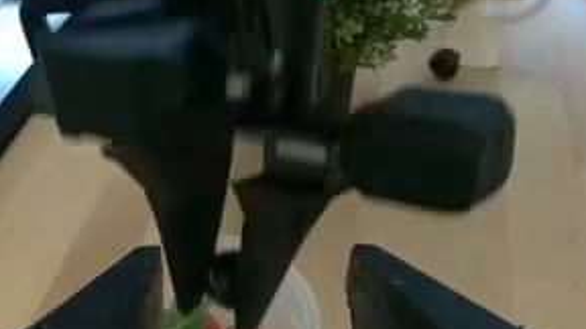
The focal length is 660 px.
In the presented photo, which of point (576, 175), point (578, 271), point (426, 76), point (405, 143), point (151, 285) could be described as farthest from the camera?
point (426, 76)

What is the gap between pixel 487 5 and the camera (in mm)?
648

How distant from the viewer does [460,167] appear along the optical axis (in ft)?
0.692

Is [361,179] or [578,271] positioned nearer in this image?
[361,179]

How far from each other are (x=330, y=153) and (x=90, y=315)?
154 mm

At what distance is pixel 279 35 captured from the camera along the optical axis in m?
0.203

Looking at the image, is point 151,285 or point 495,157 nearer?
point 151,285

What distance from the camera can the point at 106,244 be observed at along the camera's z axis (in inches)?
17.16

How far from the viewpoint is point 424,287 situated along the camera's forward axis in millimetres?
91

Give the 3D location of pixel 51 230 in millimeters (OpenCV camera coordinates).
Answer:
(-170, 47, 446)

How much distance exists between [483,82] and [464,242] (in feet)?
0.577

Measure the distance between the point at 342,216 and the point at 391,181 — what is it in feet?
0.765

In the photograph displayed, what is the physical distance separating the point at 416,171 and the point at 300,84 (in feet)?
0.152

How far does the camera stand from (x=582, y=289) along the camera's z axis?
405 mm

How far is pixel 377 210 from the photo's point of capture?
45.6 cm

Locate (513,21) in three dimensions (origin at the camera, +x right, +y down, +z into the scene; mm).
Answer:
(195, -129, 624)

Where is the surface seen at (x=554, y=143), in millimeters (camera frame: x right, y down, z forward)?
(184, -15, 500)

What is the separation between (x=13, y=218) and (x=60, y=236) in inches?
1.76

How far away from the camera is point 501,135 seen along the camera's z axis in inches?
8.59

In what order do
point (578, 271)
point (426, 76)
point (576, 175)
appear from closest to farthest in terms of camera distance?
point (578, 271) < point (576, 175) < point (426, 76)

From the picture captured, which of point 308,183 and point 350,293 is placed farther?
point 308,183

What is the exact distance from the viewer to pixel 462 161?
0.211 m

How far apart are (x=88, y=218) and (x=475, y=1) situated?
0.422m
